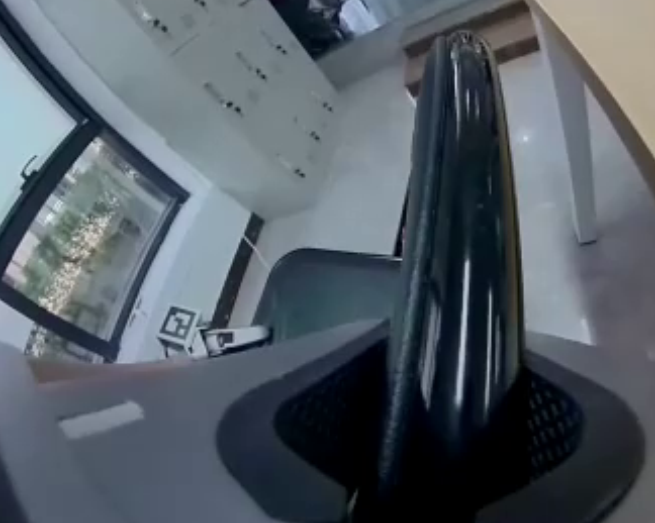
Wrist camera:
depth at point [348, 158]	163.7 cm
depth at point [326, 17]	207.0 cm
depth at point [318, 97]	172.4 cm
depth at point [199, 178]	168.5 cm
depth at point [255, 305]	156.4 cm
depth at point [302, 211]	168.3 cm
